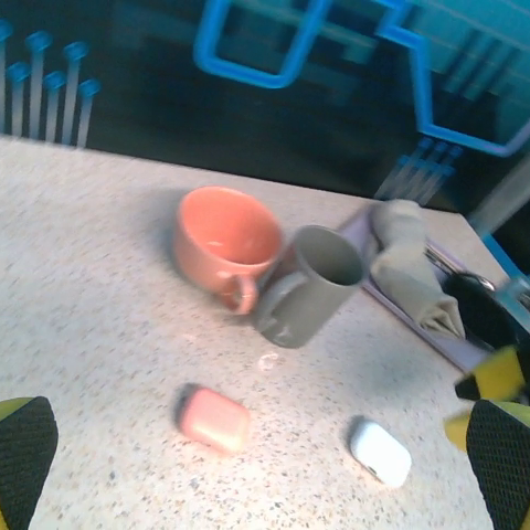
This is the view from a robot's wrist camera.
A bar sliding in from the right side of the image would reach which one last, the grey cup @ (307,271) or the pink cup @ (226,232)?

the pink cup

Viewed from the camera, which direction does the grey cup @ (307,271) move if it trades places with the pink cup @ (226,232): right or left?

left

